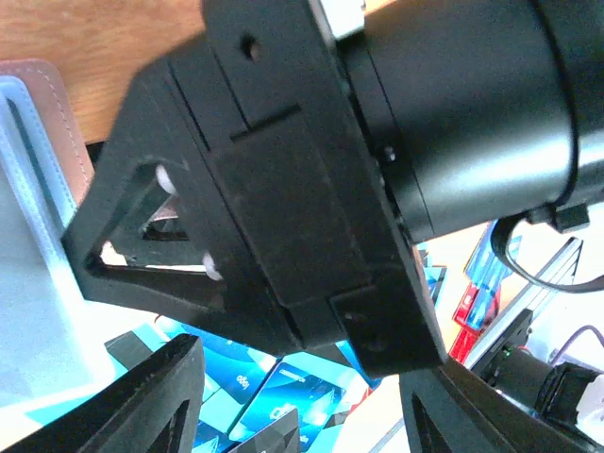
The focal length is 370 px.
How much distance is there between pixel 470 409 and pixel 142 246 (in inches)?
4.44

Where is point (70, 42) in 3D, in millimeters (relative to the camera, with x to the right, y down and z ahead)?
(-73, -58, 117)

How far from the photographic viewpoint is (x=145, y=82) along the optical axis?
0.211 ft

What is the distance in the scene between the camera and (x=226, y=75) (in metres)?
0.055

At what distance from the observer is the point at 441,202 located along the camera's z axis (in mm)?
70

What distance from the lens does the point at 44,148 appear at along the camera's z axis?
0.376ft

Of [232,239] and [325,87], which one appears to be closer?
[325,87]

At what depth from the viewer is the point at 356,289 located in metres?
0.061

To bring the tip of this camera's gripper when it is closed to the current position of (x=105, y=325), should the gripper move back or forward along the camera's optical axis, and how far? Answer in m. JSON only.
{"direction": "forward", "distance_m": 0.051}

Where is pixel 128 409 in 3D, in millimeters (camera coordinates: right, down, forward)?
(-29, 32, 63)

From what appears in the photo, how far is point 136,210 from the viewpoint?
0.371 ft

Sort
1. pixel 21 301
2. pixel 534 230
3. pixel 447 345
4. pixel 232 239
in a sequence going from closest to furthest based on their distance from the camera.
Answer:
pixel 232 239, pixel 21 301, pixel 447 345, pixel 534 230

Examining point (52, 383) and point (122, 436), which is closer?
point (122, 436)

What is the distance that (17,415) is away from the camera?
140 mm

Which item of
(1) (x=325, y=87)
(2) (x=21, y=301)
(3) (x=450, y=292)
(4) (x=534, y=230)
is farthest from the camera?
(4) (x=534, y=230)

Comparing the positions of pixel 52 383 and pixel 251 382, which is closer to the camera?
pixel 52 383

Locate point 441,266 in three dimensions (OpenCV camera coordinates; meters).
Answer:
(0.126, 0.038, 0.327)

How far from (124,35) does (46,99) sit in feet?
0.112

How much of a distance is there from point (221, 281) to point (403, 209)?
1.60 inches

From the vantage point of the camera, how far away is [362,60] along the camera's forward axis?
0.210ft

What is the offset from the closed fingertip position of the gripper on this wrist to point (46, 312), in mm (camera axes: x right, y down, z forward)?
(-90, -2, 34)

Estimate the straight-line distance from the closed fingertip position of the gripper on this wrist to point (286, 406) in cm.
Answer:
16.5

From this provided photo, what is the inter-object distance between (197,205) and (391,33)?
4.7 centimetres

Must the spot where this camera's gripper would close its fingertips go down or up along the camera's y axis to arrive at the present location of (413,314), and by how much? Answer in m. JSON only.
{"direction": "up", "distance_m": 0.019}

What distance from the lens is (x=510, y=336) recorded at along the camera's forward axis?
1.632 ft

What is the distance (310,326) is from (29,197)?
0.100 meters
